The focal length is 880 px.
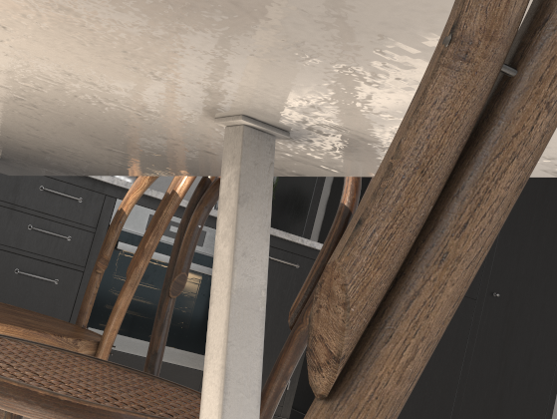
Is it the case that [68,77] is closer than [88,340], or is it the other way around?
[68,77]

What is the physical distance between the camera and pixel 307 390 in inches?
185

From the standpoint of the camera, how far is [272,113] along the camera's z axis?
2.56 feet

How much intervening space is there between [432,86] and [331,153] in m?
0.62

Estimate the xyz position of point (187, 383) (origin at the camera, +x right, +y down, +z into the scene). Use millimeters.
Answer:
(-405, 772, 3964)

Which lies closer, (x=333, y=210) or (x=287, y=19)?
(x=287, y=19)

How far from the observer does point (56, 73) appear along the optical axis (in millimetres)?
844

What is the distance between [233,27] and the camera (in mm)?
559

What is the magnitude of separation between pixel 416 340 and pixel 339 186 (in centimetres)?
472

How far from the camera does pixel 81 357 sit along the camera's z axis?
1.27m

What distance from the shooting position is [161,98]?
84cm

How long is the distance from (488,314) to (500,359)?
26cm

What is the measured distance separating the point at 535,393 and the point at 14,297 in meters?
2.94

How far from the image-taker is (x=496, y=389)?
16.0ft

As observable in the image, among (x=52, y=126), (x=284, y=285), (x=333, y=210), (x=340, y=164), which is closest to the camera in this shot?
(x=340, y=164)

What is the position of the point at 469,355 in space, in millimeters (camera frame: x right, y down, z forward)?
(988, 755, 4786)

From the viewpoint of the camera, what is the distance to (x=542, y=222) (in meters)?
5.03

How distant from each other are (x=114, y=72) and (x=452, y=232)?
0.55 metres

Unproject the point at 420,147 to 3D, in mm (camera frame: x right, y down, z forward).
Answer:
(42, -19, 269)

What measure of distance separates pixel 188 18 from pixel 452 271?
34 cm

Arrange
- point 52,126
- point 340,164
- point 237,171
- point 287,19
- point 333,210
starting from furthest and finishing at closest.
1. point 333,210
2. point 52,126
3. point 340,164
4. point 237,171
5. point 287,19

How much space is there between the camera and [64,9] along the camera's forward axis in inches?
24.1

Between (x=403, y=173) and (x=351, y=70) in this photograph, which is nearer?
(x=403, y=173)
